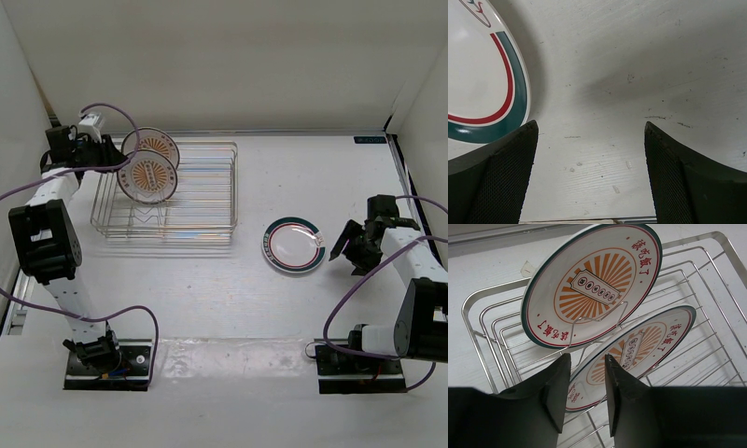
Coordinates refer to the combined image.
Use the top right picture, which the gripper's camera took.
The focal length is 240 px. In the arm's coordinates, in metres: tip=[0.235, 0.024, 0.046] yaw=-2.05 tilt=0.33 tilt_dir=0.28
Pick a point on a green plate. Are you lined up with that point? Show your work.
Green plate: pixel (455, 72)
Where the gripper would land: (604, 92)
Offset right in the picture ≈ -0.129 m
Offset up in the picture ≈ 0.001 m
Picture right, in the arm's axes = (cos(yaw), sin(yaw)) = (cos(-2.05), sin(-2.05)) = (-0.461, -0.887)
Picture up, in the arm's axes = (-sin(yaw), cos(yaw)) = (0.887, -0.461)
Move = offset right × picture right + offset up × picture up = -0.129 × (-0.461, -0.887) + 0.001 × (0.887, -0.461) = (0.060, 0.114) m
New position = tip + move = (0.235, 0.024) + (0.060, 0.114) = (0.295, 0.138) m
Length of the move = √(0.060² + 0.114²) = 0.129 m
Lined up (within 0.02 m)? 0.129 ≥ 0.02, so no
